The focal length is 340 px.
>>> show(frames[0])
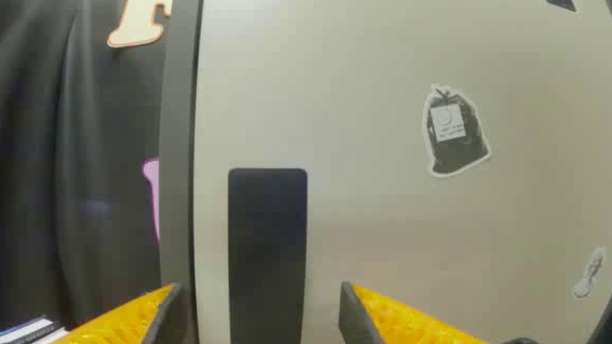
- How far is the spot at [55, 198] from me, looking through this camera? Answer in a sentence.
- From the lens, the spot at [55, 198] is about 667 mm away.
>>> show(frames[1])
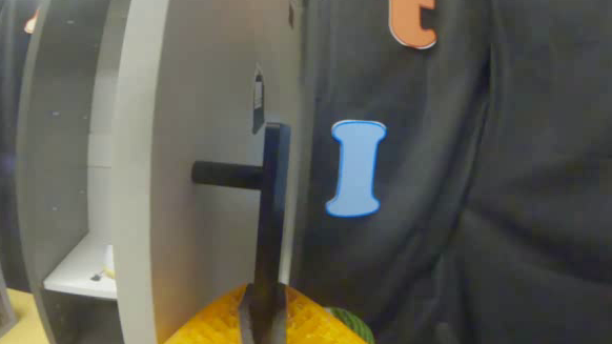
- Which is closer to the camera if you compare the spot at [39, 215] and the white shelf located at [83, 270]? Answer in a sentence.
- Between the spot at [39, 215] and the white shelf located at [83, 270], the lens is nearest to the spot at [39, 215].
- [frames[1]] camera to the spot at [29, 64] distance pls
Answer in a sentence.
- From where the picture was taken, the spot at [29, 64] is about 292 mm away.
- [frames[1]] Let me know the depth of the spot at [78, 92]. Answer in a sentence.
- The camera is separated from the spot at [78, 92] by 497 mm.
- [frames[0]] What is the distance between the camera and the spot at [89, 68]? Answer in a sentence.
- The camera sees the spot at [89, 68] at a depth of 646 mm.
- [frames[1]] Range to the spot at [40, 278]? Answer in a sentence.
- The estimated depth of the spot at [40, 278] from the camera is 351 mm.
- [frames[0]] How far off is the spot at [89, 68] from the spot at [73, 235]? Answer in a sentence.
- Taking depth into account, the spot at [73, 235] and the spot at [89, 68] are 455 mm apart.
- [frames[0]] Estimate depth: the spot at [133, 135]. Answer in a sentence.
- The depth at the spot at [133, 135] is 659 mm.
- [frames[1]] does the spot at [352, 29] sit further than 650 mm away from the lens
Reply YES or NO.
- YES
